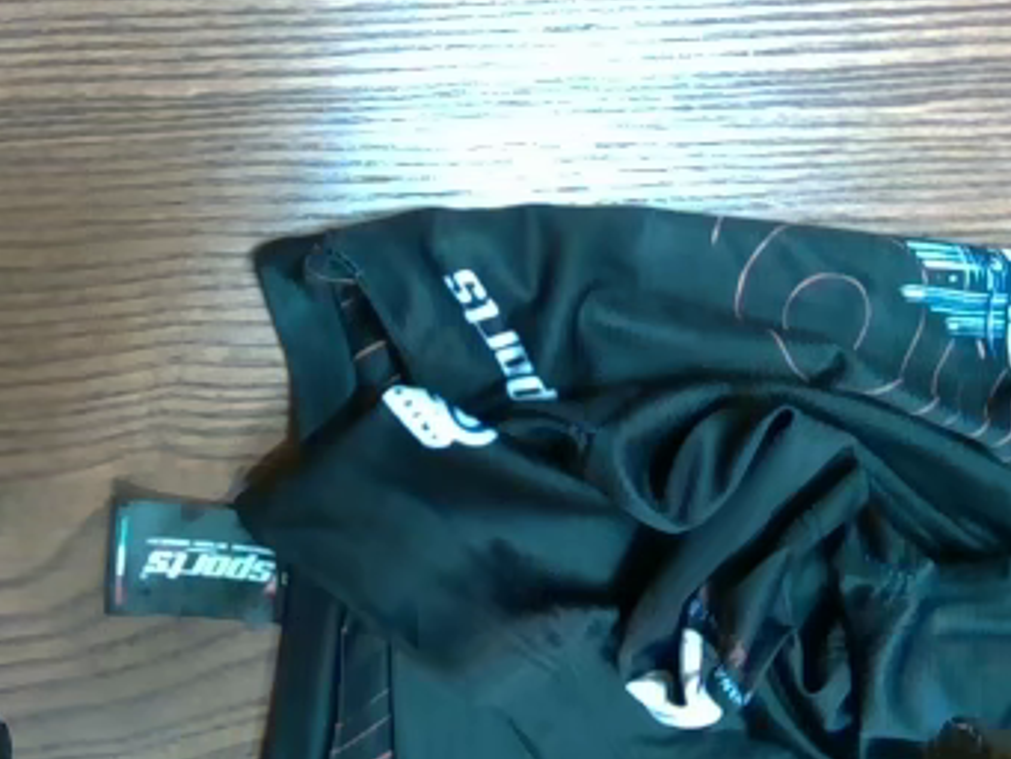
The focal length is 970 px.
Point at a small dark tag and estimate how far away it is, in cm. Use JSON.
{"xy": [191, 570], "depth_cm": 24.5}
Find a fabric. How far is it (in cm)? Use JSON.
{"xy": [751, 493], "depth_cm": 24.9}
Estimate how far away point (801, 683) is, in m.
0.266
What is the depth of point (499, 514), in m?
0.242
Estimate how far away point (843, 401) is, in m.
0.252
